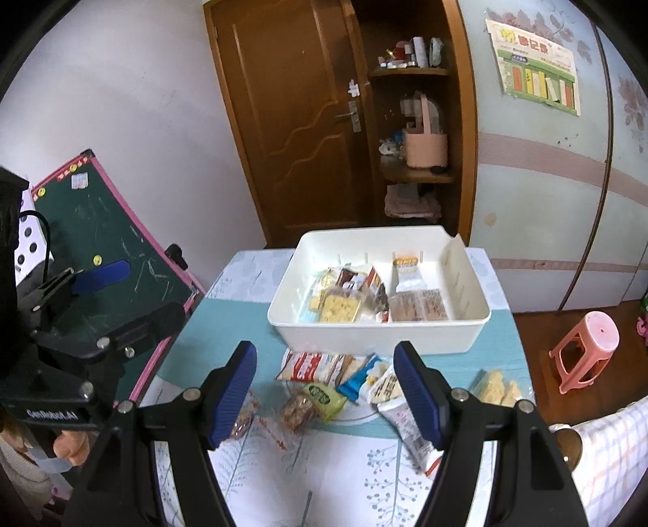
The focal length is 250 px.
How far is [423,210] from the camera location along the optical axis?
1099 millimetres

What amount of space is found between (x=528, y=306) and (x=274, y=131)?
1803 millimetres

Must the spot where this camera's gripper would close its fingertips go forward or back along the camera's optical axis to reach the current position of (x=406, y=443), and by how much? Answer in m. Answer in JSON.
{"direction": "forward", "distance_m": 0.107}

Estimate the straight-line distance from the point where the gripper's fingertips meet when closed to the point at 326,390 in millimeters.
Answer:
218

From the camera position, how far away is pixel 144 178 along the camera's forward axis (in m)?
0.801

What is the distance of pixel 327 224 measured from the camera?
171.1 centimetres

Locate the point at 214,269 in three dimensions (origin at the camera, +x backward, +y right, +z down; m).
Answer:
(-1.330, -0.636, -0.049)

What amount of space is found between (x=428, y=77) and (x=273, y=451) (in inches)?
49.63

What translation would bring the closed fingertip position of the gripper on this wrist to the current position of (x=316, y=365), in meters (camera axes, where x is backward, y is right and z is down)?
(-0.209, -0.013, 0.087)

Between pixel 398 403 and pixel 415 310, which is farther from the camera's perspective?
pixel 415 310

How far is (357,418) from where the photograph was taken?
0.287 m

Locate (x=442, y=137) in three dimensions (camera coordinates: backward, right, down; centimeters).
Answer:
(-77.0, 45.6, -54.6)

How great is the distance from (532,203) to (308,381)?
1.012 m

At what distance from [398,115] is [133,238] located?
1.365 meters

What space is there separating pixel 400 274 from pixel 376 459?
30.5cm

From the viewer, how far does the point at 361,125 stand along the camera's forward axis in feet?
3.963

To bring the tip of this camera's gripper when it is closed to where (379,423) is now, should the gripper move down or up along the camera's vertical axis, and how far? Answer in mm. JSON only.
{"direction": "down", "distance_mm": 151}

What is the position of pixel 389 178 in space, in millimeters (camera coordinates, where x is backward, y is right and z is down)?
(-893, 254, -391)

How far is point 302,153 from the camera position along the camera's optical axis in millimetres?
1401

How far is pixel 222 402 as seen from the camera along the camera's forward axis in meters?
0.071

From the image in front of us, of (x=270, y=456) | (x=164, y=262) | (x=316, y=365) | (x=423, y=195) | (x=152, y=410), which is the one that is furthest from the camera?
(x=423, y=195)

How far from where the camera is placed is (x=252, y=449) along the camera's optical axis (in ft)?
0.881

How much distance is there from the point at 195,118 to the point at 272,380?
1392mm

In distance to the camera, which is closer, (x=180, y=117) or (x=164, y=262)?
(x=164, y=262)

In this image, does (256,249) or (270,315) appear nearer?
(270,315)

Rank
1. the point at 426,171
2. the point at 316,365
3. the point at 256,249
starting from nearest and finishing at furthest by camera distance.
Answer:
the point at 316,365 → the point at 426,171 → the point at 256,249

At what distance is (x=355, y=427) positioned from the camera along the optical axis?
0.278 m
